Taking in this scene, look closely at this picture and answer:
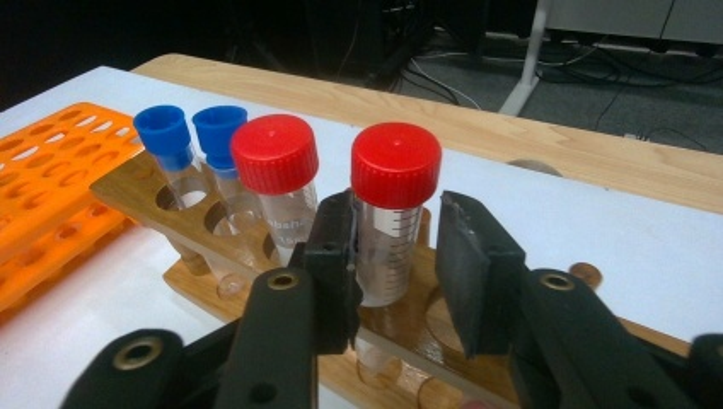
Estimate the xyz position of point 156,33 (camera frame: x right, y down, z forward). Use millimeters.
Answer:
(-674, -563, 1211)

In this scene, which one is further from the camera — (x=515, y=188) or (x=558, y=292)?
(x=515, y=188)

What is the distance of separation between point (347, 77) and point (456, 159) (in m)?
1.381

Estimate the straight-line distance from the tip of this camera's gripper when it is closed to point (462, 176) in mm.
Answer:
173

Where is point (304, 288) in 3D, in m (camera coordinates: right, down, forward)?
(-0.010, 0.015, 0.065)

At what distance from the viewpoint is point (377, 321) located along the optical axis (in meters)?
0.104

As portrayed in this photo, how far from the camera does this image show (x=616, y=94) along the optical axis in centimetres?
145.4

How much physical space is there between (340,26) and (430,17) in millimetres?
710

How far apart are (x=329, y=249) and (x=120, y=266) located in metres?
0.229

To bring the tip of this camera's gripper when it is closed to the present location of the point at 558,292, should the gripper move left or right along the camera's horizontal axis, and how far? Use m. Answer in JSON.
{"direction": "right", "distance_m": 0.025}

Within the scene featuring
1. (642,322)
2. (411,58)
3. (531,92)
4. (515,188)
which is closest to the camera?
(642,322)

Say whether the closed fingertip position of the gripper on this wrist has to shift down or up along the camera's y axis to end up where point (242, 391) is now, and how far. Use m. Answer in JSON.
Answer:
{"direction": "down", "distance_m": 0.016}

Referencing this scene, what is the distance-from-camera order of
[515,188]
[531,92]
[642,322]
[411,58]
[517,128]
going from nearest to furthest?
[642,322] → [515,188] → [517,128] → [531,92] → [411,58]

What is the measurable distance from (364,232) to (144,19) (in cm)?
141.4

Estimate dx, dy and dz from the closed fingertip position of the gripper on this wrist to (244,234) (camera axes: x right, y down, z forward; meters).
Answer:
(-0.050, 0.004, 0.019)

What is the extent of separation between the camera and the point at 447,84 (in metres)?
1.658

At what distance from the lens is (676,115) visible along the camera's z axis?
4.345 ft

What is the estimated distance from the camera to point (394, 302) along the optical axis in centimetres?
10.7

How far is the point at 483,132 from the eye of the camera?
339mm

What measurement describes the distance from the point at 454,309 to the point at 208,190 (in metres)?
0.107

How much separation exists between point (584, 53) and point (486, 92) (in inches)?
21.01

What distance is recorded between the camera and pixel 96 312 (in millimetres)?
216

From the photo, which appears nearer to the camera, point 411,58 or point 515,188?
point 515,188

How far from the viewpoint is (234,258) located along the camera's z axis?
0.126 meters

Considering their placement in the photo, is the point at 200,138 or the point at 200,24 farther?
the point at 200,24

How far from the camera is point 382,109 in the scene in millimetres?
384

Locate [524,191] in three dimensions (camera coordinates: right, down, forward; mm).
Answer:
(112, -8, 252)
